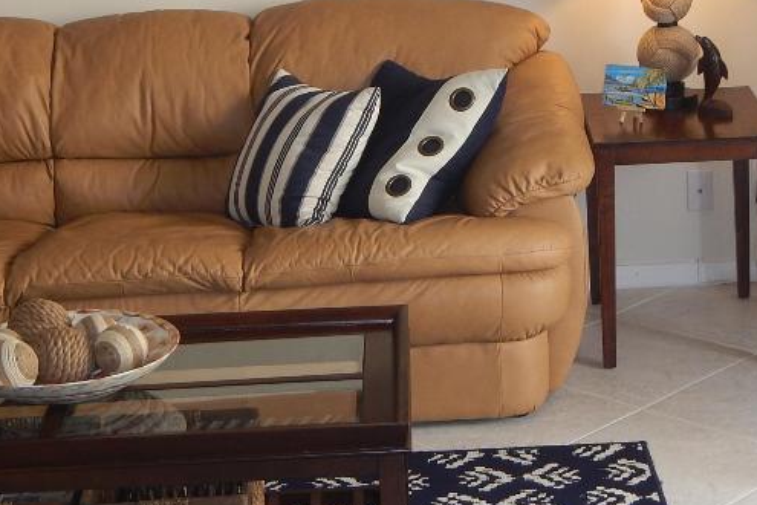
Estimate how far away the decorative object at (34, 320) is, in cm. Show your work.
Opposite edges: (7, 320), (68, 320)
True size ≈ 11.3 cm
Size in the image = 68 - 7 = 61 px
Focal length ≈ 1940 px
Depth = focal length · true size / size in the image = 1940 · 11.3 / 61 = 359.4 cm
